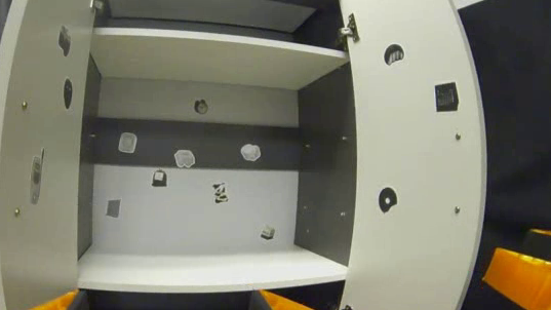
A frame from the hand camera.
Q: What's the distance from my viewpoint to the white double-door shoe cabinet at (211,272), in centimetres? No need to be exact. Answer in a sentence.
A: The white double-door shoe cabinet at (211,272) lies at roughly 27 cm from the camera.
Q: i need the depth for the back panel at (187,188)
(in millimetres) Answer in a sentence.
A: The depth of the back panel at (187,188) is 364 mm.
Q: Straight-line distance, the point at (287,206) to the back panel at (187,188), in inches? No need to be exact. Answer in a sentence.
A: Measured in 3D, the distance from the point at (287,206) to the back panel at (187,188) is 5 in.
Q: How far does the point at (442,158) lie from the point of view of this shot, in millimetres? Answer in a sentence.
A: Measured from the camera, the point at (442,158) is 195 mm away.
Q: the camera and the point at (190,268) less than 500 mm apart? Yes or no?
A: yes
